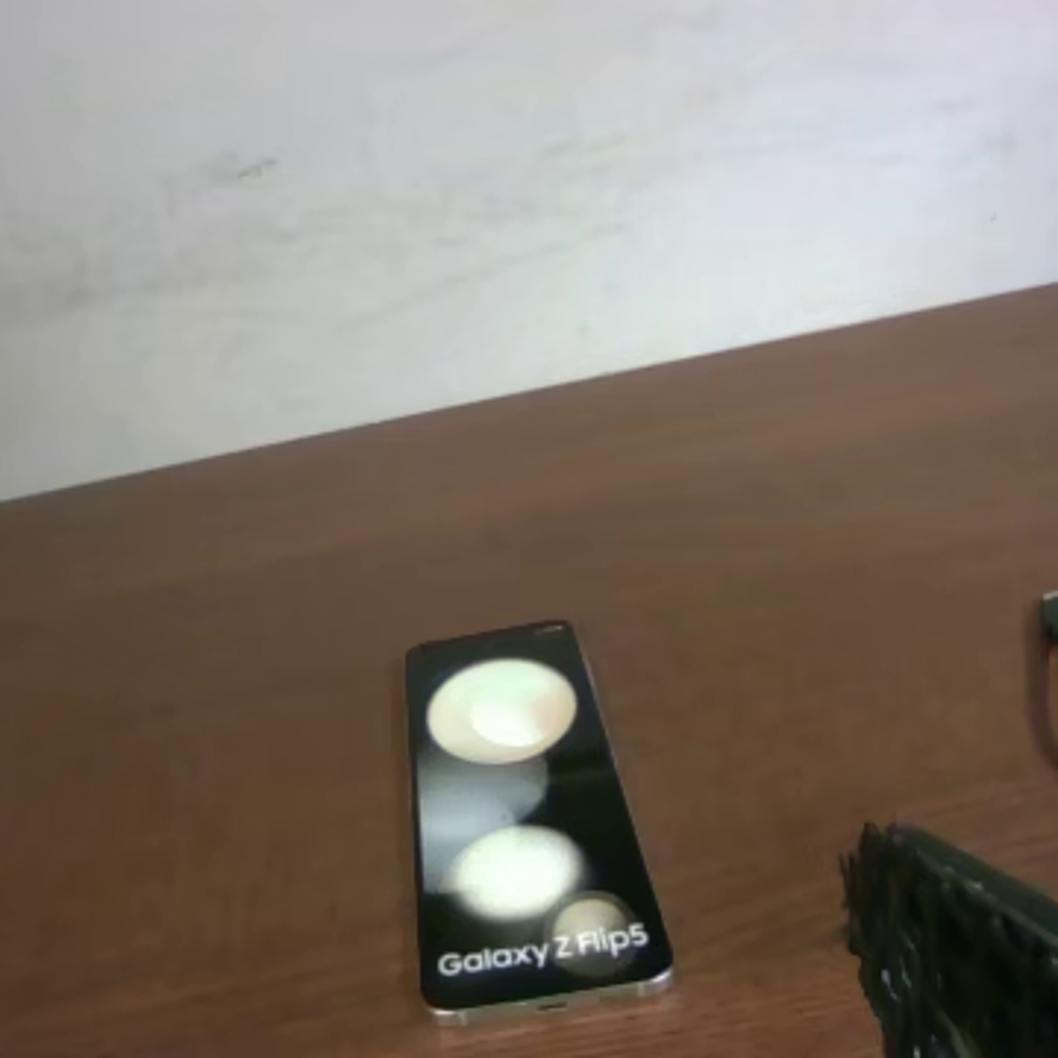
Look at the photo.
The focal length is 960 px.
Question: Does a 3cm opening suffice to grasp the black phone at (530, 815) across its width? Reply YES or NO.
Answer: NO.

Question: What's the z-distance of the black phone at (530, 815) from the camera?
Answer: 31.7cm.

